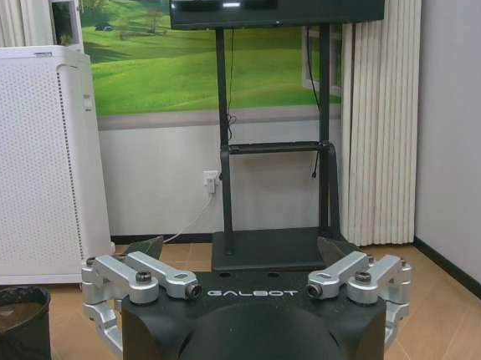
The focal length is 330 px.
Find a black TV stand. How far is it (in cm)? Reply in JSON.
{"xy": [274, 249], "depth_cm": 164.5}
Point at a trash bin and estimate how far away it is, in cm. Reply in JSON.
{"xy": [3, 314], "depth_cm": 103.0}
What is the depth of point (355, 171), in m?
1.690
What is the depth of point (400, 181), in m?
1.689
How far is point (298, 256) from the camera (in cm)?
156.5
